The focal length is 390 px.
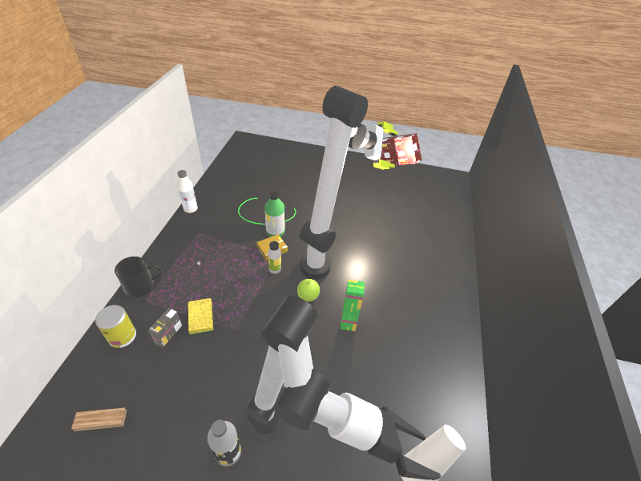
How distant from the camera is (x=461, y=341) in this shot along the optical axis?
3.809 ft

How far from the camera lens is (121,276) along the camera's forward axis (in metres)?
1.196

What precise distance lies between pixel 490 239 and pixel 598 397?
733 mm

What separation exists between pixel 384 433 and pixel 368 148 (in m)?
0.896

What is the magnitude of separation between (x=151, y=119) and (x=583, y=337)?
5.316 feet

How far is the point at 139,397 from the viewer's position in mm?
993

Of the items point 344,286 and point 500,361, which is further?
point 344,286

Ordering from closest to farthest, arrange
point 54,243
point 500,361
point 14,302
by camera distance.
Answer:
point 500,361 < point 14,302 < point 54,243

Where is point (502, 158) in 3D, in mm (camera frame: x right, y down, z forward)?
(627, -283, 1327)

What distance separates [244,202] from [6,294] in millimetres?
796

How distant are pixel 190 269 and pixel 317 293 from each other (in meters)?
0.440

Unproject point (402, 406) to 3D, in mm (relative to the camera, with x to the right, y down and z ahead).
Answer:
(216, 436, 1017)

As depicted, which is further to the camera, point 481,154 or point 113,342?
point 481,154

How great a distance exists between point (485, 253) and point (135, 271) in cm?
115.3

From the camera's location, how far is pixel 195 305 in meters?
1.163

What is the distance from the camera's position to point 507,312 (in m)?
1.017

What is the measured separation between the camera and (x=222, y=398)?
1004 mm

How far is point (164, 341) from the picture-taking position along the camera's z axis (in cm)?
108.6

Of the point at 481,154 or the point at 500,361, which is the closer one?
the point at 500,361

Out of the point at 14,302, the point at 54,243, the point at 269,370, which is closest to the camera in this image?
the point at 269,370

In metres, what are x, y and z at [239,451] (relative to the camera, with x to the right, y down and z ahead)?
(-0.188, 0.488, 0.892)

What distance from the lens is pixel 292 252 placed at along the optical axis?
1.369m

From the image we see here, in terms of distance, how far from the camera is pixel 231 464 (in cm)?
89.7
